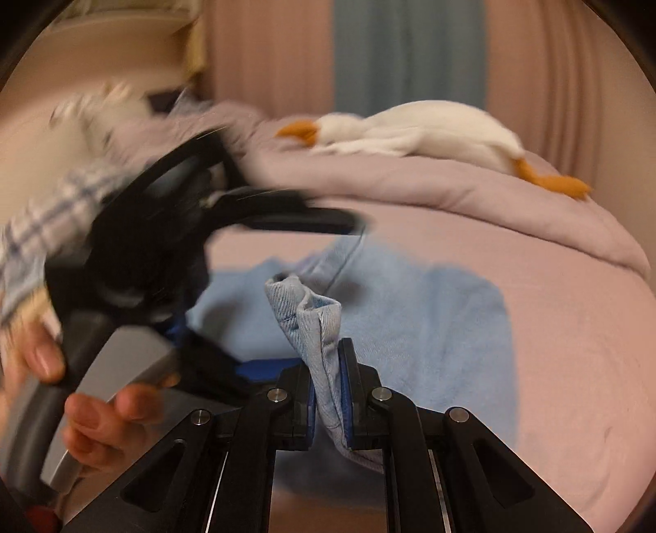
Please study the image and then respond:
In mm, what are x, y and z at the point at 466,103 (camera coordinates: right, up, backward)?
(647, 827, -818)

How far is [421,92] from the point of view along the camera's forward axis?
849 mm

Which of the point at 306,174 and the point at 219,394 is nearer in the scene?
the point at 219,394

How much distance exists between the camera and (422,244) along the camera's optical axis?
0.334 m

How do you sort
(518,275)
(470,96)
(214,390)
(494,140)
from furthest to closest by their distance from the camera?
(470,96), (494,140), (518,275), (214,390)

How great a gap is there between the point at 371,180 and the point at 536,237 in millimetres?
344

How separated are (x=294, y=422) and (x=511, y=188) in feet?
1.738

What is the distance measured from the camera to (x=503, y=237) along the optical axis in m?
0.350

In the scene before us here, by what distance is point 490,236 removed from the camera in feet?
1.153

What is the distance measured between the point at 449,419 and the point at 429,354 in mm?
129

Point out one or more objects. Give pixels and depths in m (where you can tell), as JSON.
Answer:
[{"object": "white plush goose", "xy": [409, 130], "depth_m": 0.510}, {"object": "lilac duvet", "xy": [409, 185], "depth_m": 0.418}, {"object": "pink bed sheet", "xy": [574, 368]}]

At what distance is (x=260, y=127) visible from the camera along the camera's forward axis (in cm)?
97.9

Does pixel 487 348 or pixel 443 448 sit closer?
pixel 443 448

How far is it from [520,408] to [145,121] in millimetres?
1161

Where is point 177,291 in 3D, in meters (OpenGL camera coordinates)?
(-0.062, -0.004, -0.092)

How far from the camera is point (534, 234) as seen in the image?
35.5cm

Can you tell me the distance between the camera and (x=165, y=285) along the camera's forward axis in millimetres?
85

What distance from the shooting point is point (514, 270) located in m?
0.280
